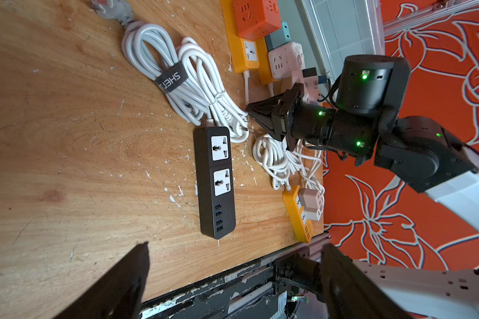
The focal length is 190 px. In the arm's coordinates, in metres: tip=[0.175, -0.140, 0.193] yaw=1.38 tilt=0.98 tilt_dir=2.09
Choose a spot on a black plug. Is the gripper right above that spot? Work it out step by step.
Black plug: at (211, 138)
Going straight down, the gripper lands at: (111, 204)
Error right in the picture ~ 0.116 m
Error up in the picture ~ 0.077 m
Picture right, in the arm's axes = (cos(yaw), sin(yaw)) = (cos(1.38), sin(1.38)) = (0.190, 0.982)
Picture up, in the arm's axes = (-sin(yaw), cos(yaw)) = (-0.982, 0.190)
Move = error right * picture right + error up * picture up = 0.116 * (0.190, 0.982) + 0.077 * (-0.982, 0.190) = (-0.054, 0.129) m
Target = tip + move = (0.175, -0.140) + (-0.054, 0.129) = (0.121, -0.011) m
Length of the move = sqrt((-0.054)**2 + 0.129**2) = 0.140 m
Lined up (within 0.02 m)? 0.140 >= 0.02, so no
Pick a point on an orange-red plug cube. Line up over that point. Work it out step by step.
Orange-red plug cube: at (255, 7)
Going straight down, the gripper lands at: (111, 204)
Error right in the picture ~ 0.172 m
Error up in the picture ~ 0.285 m
Picture right, in the arm's axes = (cos(yaw), sin(yaw)) = (cos(1.38), sin(1.38)) = (0.190, 0.982)
Picture up, in the arm's axes = (-sin(yaw), cos(yaw)) = (-0.982, 0.190)
Move = error right * picture right + error up * picture up = 0.172 * (0.190, 0.982) + 0.285 * (-0.982, 0.190) = (-0.247, 0.223) m
Target = tip + move = (0.175, -0.140) + (-0.247, 0.223) = (-0.072, 0.083) m
Length of the move = sqrt((-0.247)**2 + 0.223**2) = 0.333 m
Lined up before the move (within 0.02 m)? 0.333 >= 0.02, so no
